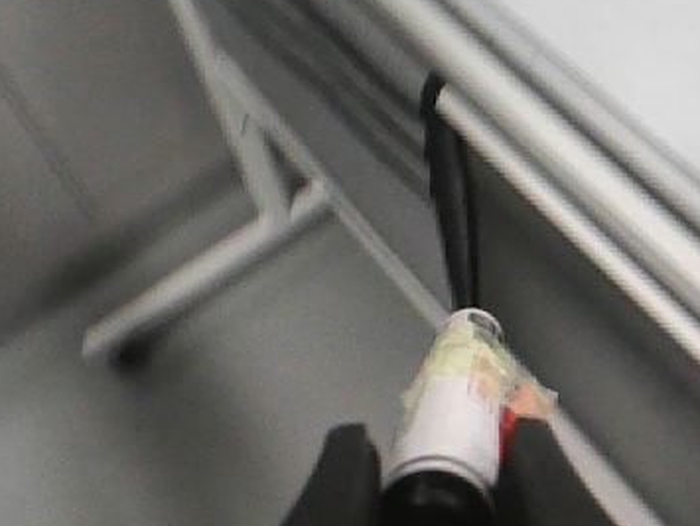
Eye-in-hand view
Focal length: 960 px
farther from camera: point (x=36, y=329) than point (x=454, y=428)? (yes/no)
yes
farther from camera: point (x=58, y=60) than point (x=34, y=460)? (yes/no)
no
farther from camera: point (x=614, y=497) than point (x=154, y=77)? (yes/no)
no
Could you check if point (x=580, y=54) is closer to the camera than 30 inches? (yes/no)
yes
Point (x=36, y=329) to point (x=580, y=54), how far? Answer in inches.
around 43.9 inches
